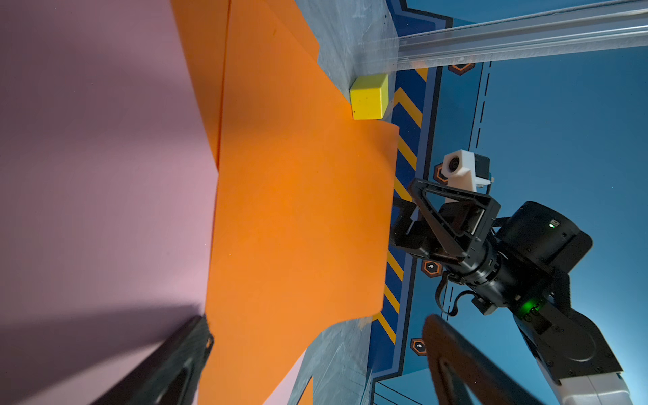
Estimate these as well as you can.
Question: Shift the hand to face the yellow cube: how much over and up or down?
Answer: Right: 4.9 cm / up: 7.4 cm.

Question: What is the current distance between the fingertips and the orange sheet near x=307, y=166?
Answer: 9.6 cm.

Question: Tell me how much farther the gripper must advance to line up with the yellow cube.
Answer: 16.5 cm.

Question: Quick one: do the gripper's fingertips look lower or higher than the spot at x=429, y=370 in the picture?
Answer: Higher.

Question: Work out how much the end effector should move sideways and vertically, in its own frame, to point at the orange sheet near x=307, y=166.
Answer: Left: 0.7 cm / up: 3.5 cm.

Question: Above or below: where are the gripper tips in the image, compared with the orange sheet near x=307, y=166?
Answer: Below.

